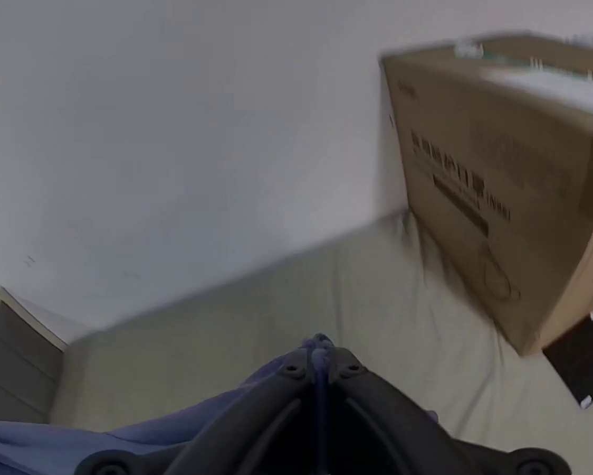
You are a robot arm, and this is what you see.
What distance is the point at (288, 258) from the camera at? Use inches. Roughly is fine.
35
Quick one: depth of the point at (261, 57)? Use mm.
603
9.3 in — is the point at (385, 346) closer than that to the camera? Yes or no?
no
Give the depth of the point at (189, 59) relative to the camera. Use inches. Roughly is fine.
23
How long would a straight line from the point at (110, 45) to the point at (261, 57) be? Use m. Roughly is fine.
0.36
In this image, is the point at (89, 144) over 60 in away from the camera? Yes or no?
no
